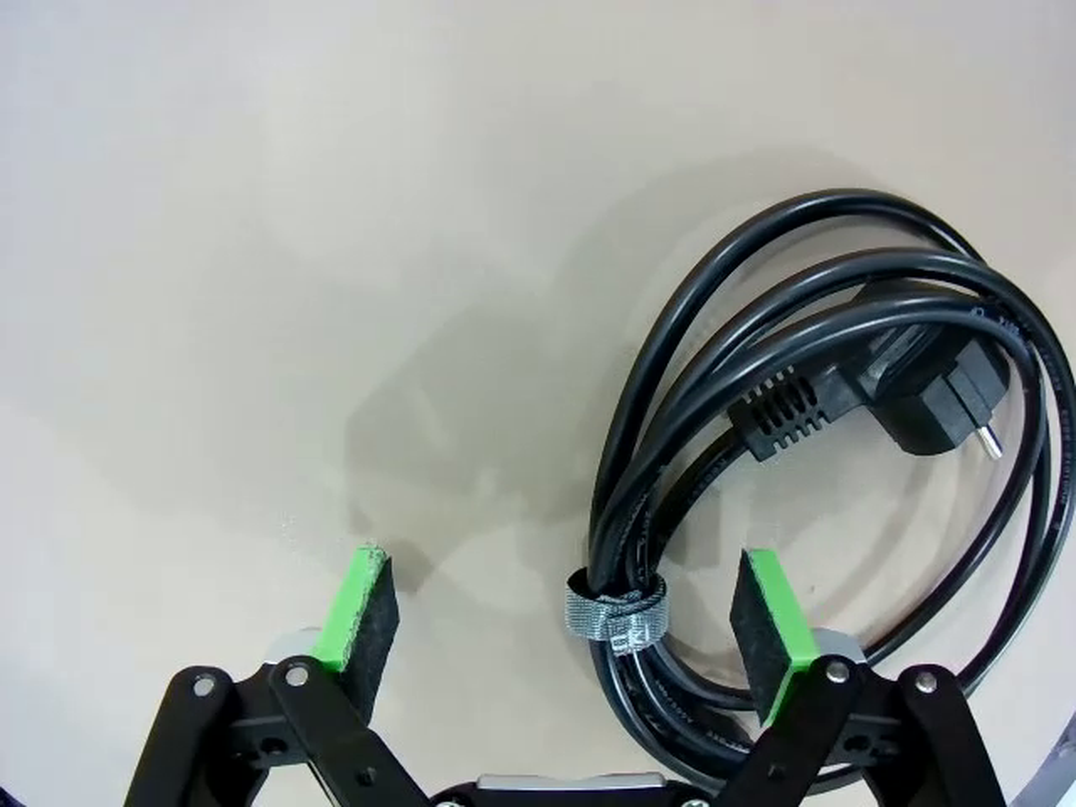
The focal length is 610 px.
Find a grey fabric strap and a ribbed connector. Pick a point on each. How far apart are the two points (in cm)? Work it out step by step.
Grey fabric strap: at (612, 607), depth ≈ 13.1 cm
Ribbed connector: at (782, 421), depth ≈ 12.6 cm
Gap across the image ≈ 5.6 cm
Depth gap = 13.1 − 12.6 = 0.5 cm
Straight-line distance = √(gap across the image² + depth gap²) = √(5.6² + 0.5²) = 5.6 cm
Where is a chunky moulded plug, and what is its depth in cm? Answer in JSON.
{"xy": [932, 395], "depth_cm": 11.3}
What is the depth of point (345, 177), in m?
0.124
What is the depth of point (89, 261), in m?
0.124
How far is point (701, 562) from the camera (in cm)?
15.3
